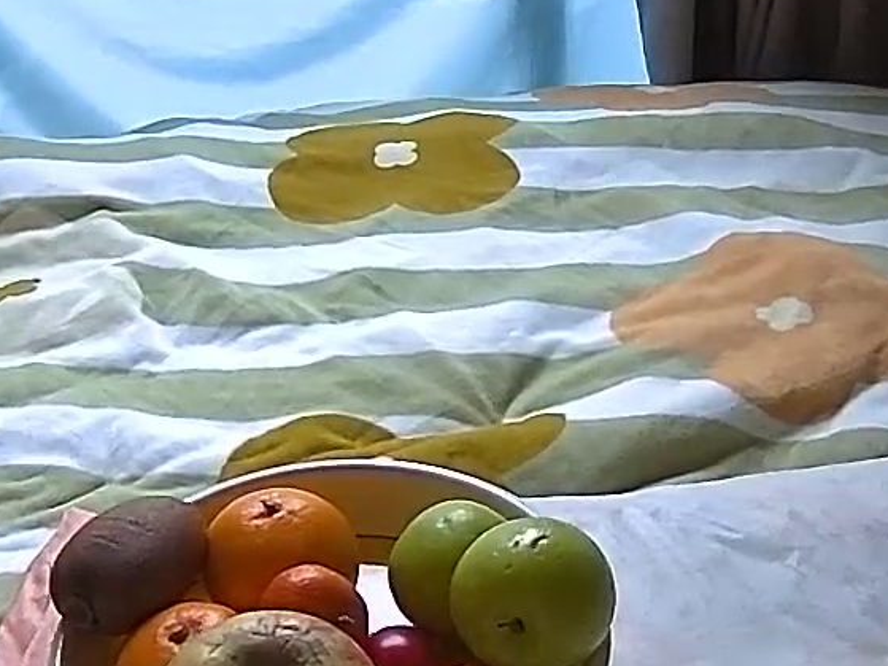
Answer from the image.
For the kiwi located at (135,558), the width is 4.0 cm.
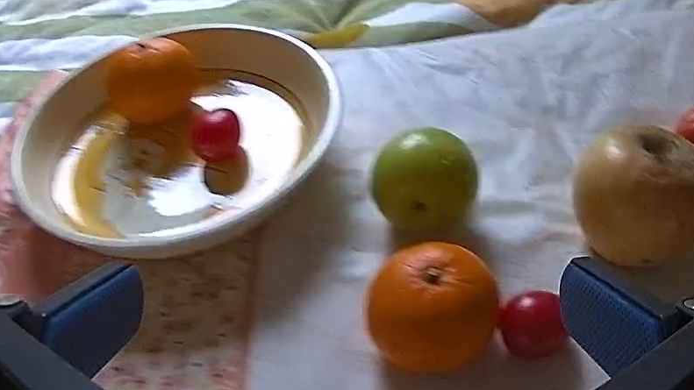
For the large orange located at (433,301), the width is 5.5 cm.
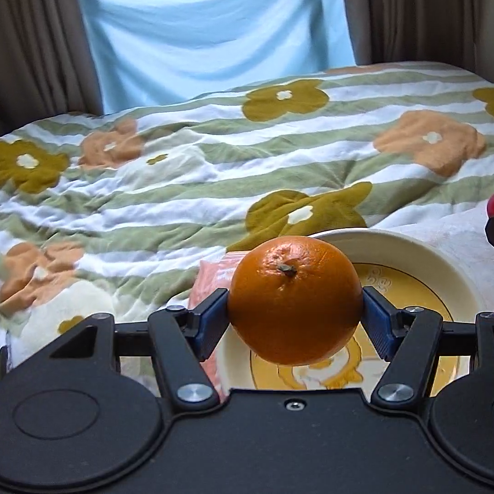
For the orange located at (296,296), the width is 5.2 cm.
